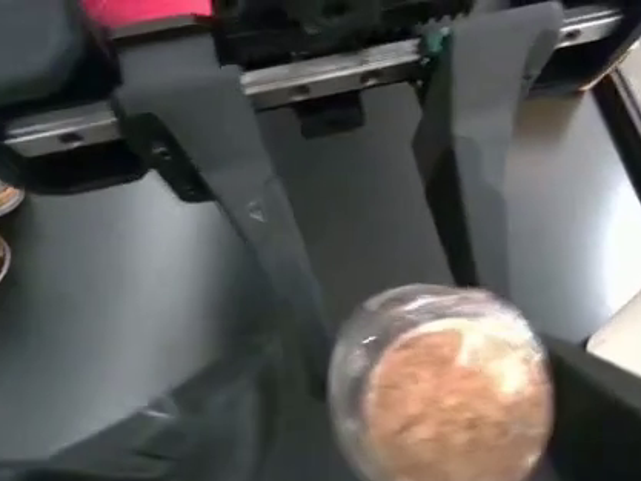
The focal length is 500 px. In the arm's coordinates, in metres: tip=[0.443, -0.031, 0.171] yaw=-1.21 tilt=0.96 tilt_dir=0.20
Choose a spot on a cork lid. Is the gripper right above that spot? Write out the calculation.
Cork lid: pixel (445, 391)
Where the gripper would land: (414, 358)
Gap right in the image ≈ -0.002 m
Gap up in the image ≈ -0.015 m
Image right, in the arm's axes = (cos(yaw), sin(yaw)) = (cos(-1.21), sin(-1.21)) = (0.353, -0.936)
Image up, in the arm's axes = (-sin(yaw), cos(yaw)) = (0.936, 0.353)
Move = gap right × image right + gap up × image up = -0.002 × (0.353, -0.936) + (-0.015) × (0.936, 0.353) = (-0.015, -0.003) m
Target = tip + move = (0.443, -0.031) + (-0.015, -0.003) = (0.428, -0.034) m
Length of the move = √((-0.015)² + (-0.003)²) = 0.015 m
Lined up (within 0.02 m)? 0.015 < 0.02, so yes
